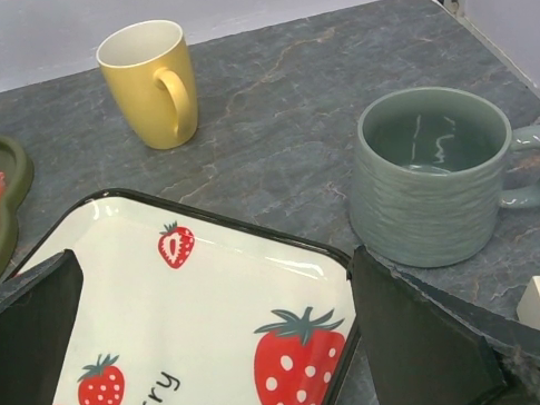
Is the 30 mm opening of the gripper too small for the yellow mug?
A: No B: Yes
B: Yes
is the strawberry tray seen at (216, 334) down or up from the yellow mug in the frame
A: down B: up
A: down
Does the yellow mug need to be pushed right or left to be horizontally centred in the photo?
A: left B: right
B: right
